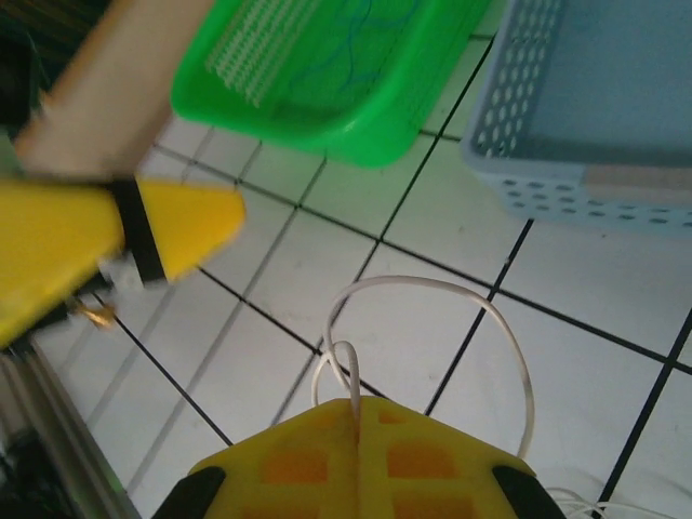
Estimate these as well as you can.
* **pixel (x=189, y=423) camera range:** 36.9 cm
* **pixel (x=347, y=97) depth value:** 41.6 cm
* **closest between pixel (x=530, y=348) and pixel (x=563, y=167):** pixel (x=563, y=167)
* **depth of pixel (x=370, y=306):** 32.4 cm
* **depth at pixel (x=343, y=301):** 33.7 cm
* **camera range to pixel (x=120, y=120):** 61.2 cm
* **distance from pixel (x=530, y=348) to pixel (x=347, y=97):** 28.8 cm
